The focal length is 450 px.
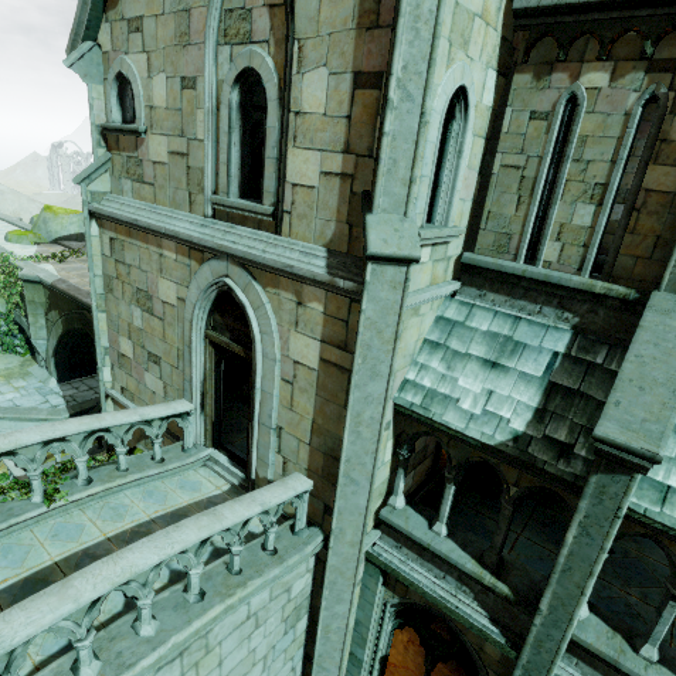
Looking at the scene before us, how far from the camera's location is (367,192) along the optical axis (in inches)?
230

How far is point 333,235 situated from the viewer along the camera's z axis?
6385 mm

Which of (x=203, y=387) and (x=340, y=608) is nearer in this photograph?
(x=340, y=608)

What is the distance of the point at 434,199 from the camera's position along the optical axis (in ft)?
23.2

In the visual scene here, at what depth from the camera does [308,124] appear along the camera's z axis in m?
6.24

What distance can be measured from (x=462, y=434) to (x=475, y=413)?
15.1 inches

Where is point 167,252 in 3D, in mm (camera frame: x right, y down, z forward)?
(-3235, -1613, 8623)

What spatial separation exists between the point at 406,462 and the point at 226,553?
3.39m

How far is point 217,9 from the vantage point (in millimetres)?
6816

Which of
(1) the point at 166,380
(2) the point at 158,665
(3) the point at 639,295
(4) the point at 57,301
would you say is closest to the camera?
(2) the point at 158,665

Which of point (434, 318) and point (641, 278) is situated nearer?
point (641, 278)

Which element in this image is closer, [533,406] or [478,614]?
[533,406]

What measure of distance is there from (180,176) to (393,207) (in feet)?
14.9

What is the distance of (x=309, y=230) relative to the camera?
6.63 m

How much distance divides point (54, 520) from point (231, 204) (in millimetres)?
5715

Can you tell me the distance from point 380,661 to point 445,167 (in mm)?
10153

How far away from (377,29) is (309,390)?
4.82 metres

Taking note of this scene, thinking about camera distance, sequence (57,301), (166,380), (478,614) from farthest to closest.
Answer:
(57,301)
(166,380)
(478,614)

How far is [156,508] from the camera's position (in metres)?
7.73

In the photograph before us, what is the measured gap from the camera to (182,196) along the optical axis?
328 inches

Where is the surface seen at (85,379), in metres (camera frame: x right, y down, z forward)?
(-12.00, 1.97, 21.44)

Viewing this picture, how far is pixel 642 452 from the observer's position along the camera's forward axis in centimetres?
512

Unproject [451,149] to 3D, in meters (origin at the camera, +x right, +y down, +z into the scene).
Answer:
(1.68, -2.78, 6.77)
